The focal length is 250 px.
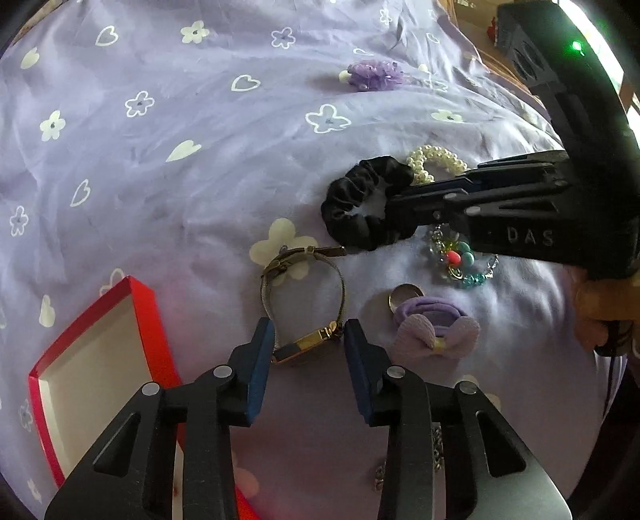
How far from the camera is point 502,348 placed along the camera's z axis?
0.11 metres

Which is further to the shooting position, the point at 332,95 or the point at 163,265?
the point at 332,95

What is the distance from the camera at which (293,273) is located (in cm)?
14.7

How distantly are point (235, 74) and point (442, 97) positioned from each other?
288 mm

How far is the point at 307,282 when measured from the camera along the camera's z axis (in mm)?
143

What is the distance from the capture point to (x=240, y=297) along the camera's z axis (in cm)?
14.4

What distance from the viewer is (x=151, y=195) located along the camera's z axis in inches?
7.05

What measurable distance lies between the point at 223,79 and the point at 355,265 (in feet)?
1.01

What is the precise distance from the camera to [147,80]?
8.43 inches

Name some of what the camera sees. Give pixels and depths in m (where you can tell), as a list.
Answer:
- wristwatch [308,304]: 0.138 m
- red box [96,360]
- lilac bow hair tie [436,328]
- metal chain [436,452]

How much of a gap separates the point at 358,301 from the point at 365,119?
0.584 feet

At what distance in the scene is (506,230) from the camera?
6.3cm

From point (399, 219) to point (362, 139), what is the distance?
92 millimetres

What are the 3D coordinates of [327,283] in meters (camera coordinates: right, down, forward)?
(0.011, 0.011, 0.142)

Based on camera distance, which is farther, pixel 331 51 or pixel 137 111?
pixel 331 51

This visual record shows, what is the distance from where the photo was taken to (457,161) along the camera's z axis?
0.17 metres

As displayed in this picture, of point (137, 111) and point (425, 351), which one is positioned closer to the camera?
point (425, 351)

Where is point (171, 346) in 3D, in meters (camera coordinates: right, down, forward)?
(-0.087, 0.053, 0.133)
